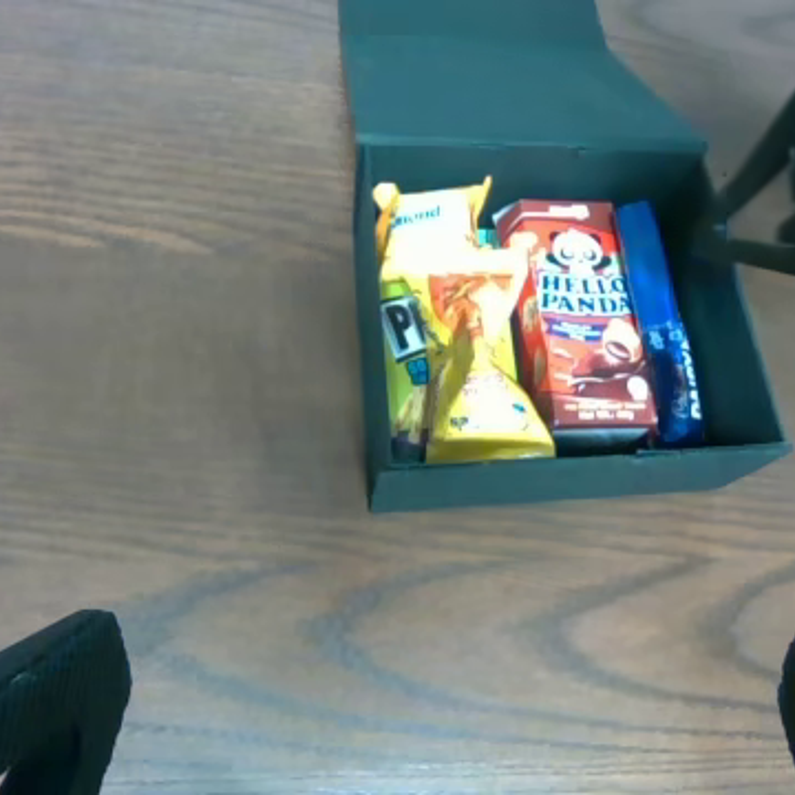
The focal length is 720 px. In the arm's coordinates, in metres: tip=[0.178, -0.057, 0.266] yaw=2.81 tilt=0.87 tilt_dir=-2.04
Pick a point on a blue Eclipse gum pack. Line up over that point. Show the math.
Blue Eclipse gum pack: pixel (637, 230)
Going straight down, the gripper lands at: (352, 689)
Error right in the image ≈ 0.148 m
Error up in the image ≈ 0.250 m
Image right, in the arm's axes = (cos(yaw), sin(yaw)) = (cos(2.81), sin(2.81)) = (-0.946, 0.326)
Image up, in the arm's axes = (-sin(yaw), cos(yaw)) = (-0.326, -0.946)
Move = error right × image right + error up × image up = 0.148 × (-0.946, 0.326) + 0.250 × (-0.326, -0.946) = (-0.222, -0.188) m
Goal = tip + move = (0.178, -0.057) + (-0.222, -0.188) = (-0.044, -0.245) m
Length of the move = √((-0.222)² + (-0.188)²) = 0.291 m
Already lined up (within 0.02 m)? 0.291 ≥ 0.02, so no
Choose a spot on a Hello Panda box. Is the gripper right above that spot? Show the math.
Hello Panda box: pixel (584, 367)
Going straight down, the gripper lands at: (352, 689)
Error right in the image ≈ 0.108 m
Error up in the image ≈ 0.158 m
Image right, in the arm's axes = (cos(yaw), sin(yaw)) = (cos(2.81), sin(2.81)) = (-0.946, 0.326)
Image up, in the arm's axes = (-sin(yaw), cos(yaw)) = (-0.326, -0.946)
Move = error right × image right + error up × image up = 0.108 × (-0.946, 0.326) + 0.158 × (-0.326, -0.946) = (-0.154, -0.114) m
Goal = tip + move = (0.178, -0.057) + (-0.154, -0.114) = (0.024, -0.171) m
Length of the move = √((-0.154)² + (-0.114)²) = 0.192 m
Lined up (within 0.02 m)? 0.192 ≥ 0.02, so no
